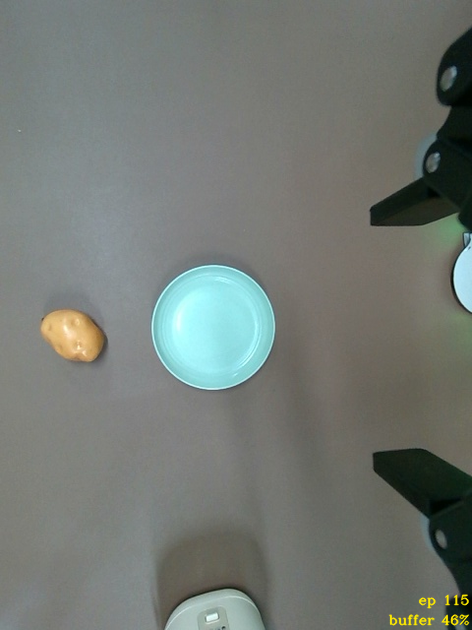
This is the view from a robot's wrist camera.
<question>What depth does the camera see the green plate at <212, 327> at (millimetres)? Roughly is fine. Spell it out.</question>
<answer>Six hundred sixteen millimetres</answer>
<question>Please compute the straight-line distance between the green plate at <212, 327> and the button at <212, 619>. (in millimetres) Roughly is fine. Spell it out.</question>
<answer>Four hundred thirty millimetres</answer>
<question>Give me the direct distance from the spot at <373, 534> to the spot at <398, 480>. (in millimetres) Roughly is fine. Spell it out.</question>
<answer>Six hundred ninety-nine millimetres</answer>
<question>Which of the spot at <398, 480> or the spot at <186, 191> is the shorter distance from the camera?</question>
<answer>The spot at <398, 480></answer>
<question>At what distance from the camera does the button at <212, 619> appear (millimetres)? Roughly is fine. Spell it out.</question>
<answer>Five hundred forty-nine millimetres</answer>
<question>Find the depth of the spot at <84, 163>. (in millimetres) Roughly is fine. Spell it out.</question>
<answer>Five hundred eighty-six millimetres</answer>
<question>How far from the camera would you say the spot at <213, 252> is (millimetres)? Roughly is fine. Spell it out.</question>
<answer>Six hundred twenty-seven millimetres</answer>
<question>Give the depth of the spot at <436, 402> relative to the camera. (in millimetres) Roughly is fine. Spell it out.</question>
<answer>Seven hundred twelve millimetres</answer>
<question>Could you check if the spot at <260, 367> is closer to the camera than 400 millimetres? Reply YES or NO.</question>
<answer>NO</answer>
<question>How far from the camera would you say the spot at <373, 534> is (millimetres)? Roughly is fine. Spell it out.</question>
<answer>Six hundred eighty-five millimetres</answer>
